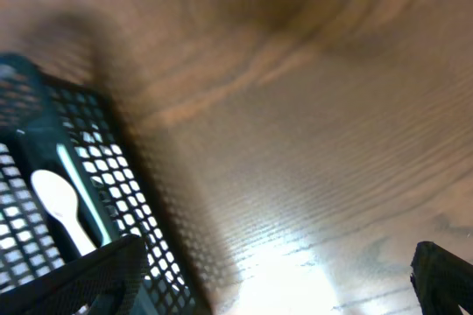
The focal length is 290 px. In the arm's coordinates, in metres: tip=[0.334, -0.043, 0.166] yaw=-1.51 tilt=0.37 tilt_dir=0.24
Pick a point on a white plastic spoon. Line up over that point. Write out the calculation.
White plastic spoon: at (55, 192)
Spot straight below the gripper: (291, 181)
Offset right in the picture ≈ -0.231 m
Offset up in the picture ≈ -0.013 m
Picture right, in the arm's axes = (cos(yaw), sin(yaw)) = (cos(-1.51), sin(-1.51)) = (0.061, -0.998)
Picture up, in the arm's axes = (-sin(yaw), cos(yaw)) = (0.998, 0.061)
Move = offset right × picture right + offset up × picture up = -0.231 × (0.061, -0.998) + (-0.013) × (0.998, 0.061) = (-0.027, 0.230) m
New position = tip + move = (0.334, -0.043) + (-0.027, 0.230) = (0.307, 0.187) m
Length of the move = √((-0.027)² + 0.230²) = 0.232 m
Lined up to begin with (within 0.02 m)? 0.232 ≥ 0.02, so no
